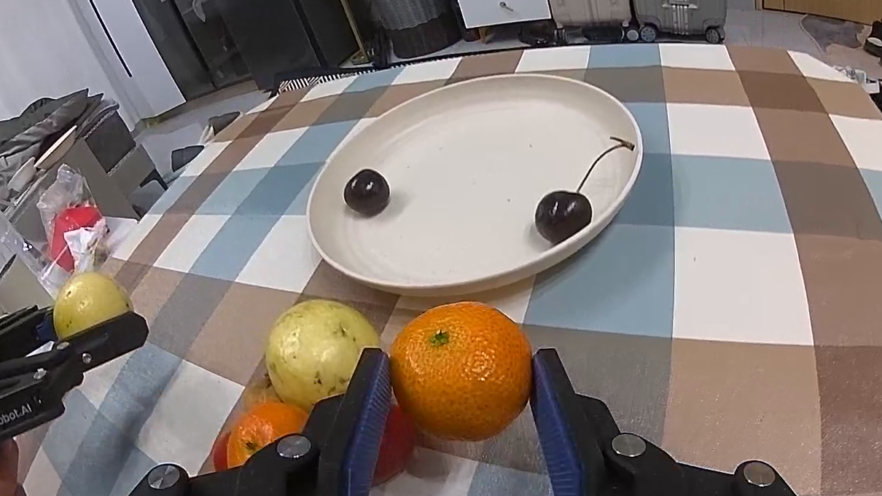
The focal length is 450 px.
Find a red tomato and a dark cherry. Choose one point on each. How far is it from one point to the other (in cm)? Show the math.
Red tomato: at (399, 441), depth ≈ 17.2 cm
Dark cherry: at (366, 194), depth ≈ 29.7 cm
Difference in the image plane ≈ 12.3 cm
Depth difference = 29.7 - 17.2 = 12.5 cm
Total distance = √(difference in the image plane² + depth difference²) = √(12.3² + 12.5²) = 17.5 cm
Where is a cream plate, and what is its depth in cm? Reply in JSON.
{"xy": [467, 157], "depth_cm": 32.9}
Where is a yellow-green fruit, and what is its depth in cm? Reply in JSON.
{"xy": [318, 341], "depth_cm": 18.0}
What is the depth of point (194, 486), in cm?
6.8
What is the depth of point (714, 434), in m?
0.152
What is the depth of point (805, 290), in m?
0.179
